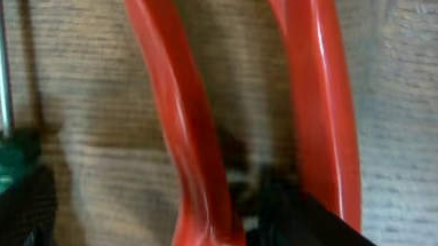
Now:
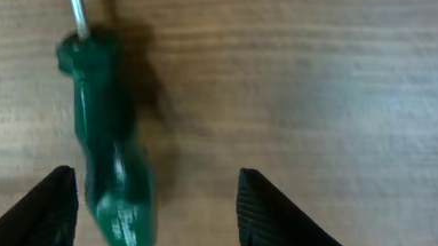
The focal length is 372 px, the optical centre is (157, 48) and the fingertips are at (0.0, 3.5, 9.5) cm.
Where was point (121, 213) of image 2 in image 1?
out of view
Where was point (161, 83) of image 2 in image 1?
[74, 182]
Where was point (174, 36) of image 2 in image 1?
[88, 143]
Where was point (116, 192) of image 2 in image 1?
out of view
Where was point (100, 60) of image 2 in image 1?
[17, 158]
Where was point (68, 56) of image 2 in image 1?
out of view
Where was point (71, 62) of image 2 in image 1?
out of view
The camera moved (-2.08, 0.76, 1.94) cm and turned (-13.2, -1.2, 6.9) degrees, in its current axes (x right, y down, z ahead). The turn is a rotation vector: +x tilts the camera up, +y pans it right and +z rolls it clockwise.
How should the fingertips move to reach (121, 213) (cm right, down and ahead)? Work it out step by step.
Match in image 1: out of view, so can't triangulate
Depth by eye ≈ 9.9 cm
Right of the camera = (x - centre x) * depth / focal length = (121 - 157) * 9.9 / 372 = -1.0 cm
Down from the camera = (y - centre y) * depth / focal length = (213 - 48) * 9.9 / 372 = 4.4 cm
From the fingertips = (right, down, depth) - fingertips = (-1.0, 4.4, 9.9) - (0.0, 3.5, 9.5) = (-1.0, 0.9, 0.4) cm
Between the fingers? yes
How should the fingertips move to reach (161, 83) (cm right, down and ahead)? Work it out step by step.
Match in image 1: (74, 182)
Lens distortion: small
With the camera's turn undone = (74, 182) rotated by (13.2, 1.2, -6.9) degrees = (97, 99)
Disparity in x = 97 - 161 = -64 px
Pixels from centre = 97 - 157 = -60 px
Depth = (focal length * move right - pixels from centre * move ahead) / disparity = (372 * (-2.08) - (-60) * 1.94) / (-64) = (-773.76 - (-116.4)) / (-64) = -657.36 / (-64) = 10.3 cm
Right of the camera = (x - centre x) * depth / focal length = (161 - 157) * 10.3 / 372 = 0.1 cm
Down from the camera = (y - centre y) * depth / focal length = (83 - 48) * 10.3 / 372 = 1.0 cm
From the fingertips = (right, down, depth) - fingertips = (0.1, 1.0, 10.3) - (0.0, 3.5, 9.5) = (0.1, -2.5, 0.8) cm
Between the fingers? no
